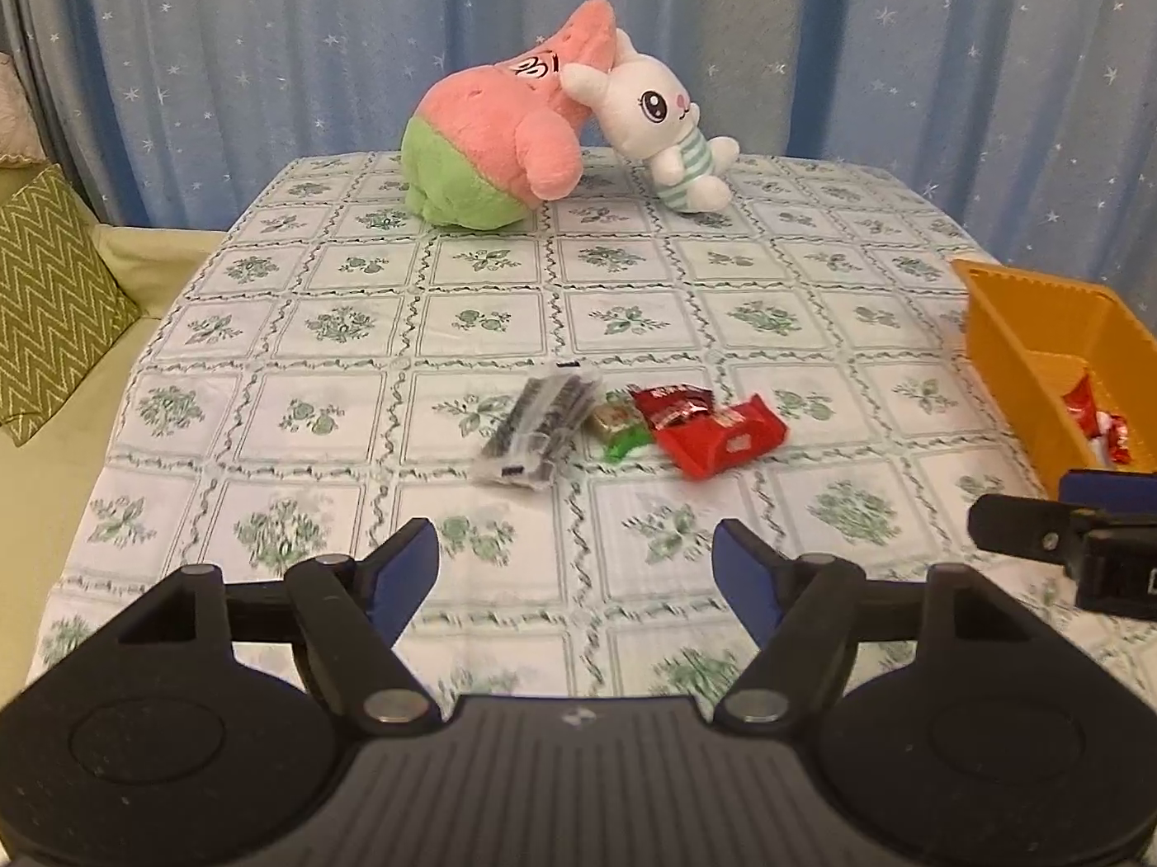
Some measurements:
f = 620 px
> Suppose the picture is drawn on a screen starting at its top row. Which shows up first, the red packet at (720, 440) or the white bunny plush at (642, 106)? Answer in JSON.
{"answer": "the white bunny plush"}
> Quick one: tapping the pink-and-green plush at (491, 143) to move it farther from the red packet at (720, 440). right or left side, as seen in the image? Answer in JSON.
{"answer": "right"}
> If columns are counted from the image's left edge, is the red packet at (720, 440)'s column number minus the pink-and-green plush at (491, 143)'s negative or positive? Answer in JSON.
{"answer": "positive"}
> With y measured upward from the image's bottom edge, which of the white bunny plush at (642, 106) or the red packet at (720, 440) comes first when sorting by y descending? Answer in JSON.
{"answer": "the white bunny plush"}
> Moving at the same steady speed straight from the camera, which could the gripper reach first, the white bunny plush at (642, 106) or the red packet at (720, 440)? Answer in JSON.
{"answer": "the red packet"}
